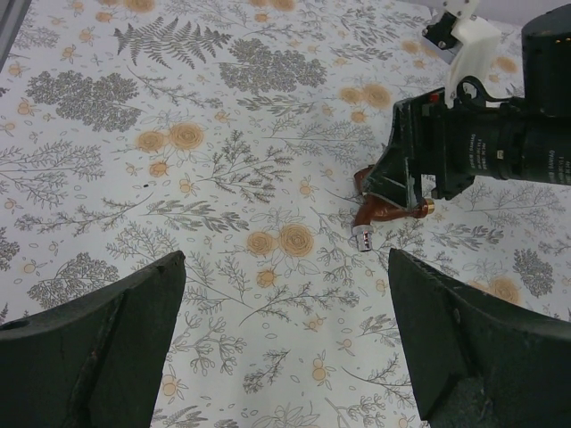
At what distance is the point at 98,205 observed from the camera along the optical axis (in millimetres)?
363

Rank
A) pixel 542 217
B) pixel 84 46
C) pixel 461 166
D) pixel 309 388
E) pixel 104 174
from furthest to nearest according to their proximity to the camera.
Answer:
pixel 542 217, pixel 84 46, pixel 104 174, pixel 309 388, pixel 461 166

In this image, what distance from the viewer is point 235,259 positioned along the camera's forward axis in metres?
0.369

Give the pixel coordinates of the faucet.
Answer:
(384,207)

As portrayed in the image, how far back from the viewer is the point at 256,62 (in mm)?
491

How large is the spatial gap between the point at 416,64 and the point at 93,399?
2.008 feet

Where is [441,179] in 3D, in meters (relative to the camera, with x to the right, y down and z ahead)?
(0.134, -0.032, 0.312)

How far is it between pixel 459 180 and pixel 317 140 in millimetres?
193

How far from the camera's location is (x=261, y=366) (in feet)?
1.087

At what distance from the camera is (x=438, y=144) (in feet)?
0.986

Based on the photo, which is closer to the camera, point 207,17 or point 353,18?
point 207,17

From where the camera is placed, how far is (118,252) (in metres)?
0.347

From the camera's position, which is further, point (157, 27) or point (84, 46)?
point (157, 27)

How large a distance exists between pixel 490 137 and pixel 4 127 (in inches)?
18.91

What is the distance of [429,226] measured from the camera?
1.430 ft

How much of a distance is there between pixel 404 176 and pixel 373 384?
0.680 feet

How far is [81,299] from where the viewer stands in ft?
0.309

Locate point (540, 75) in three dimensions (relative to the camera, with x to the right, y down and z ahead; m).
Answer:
(0.159, -0.089, 0.221)
